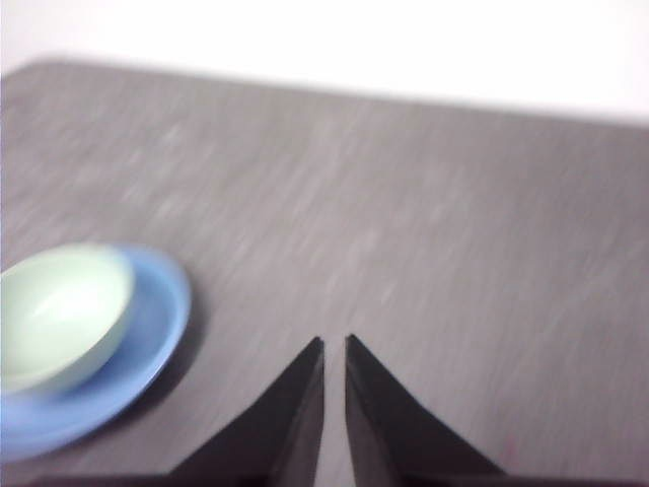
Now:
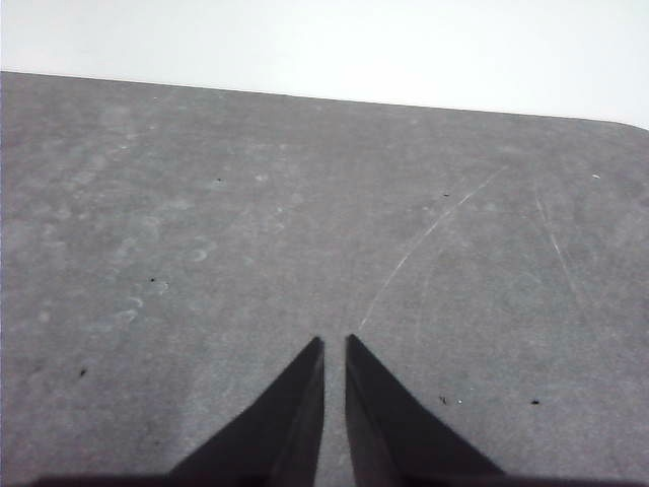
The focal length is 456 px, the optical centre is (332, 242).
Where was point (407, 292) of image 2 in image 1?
[554, 350]
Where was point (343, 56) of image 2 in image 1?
[529, 73]
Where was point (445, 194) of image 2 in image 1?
[612, 243]
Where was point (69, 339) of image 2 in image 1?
hidden
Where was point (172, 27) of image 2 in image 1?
[371, 48]
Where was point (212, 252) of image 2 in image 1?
[396, 286]
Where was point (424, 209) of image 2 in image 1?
[587, 259]
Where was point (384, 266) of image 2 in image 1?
[538, 320]
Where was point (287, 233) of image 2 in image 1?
[456, 275]
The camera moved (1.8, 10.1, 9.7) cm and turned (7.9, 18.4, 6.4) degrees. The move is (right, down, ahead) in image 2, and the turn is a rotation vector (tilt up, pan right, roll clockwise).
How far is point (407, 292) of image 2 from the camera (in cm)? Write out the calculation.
Same point in image 1: (554, 350)
Lens distortion: small
Without the rotation = (554, 350) rotated by (-7.9, -18.4, -6.4) degrees = (410, 388)
Shift in y = 388 - 292 = 96 px
Pixels from centre = 388 - 242 = 146 px
Depth = (focal length × move down - pixels from centre × move ahead) / shift = (456 × 10.1 - 146 × 9.7) / 96 = (4605.6 - 1416.2) / 96 = 3189.4 / 96 = 33.2 cm
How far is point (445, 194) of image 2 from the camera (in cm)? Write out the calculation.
Same point in image 1: (612, 243)
Lens distortion: small
Without the rotation = (612, 243) rotated by (-7.9, -18.4, -6.4) degrees = (441, 283)
Shift in y = 283 - 194 = 89 px
Pixels from centre = 283 - 242 = 41 px
Depth = (focal length × move down - pixels from centre × move ahead) / shift = (456 × 10.1 - 41 × 9.7) / 89 = (4605.6 - 397.7) / 89 = 4207.9 / 89 = 47.3 cm
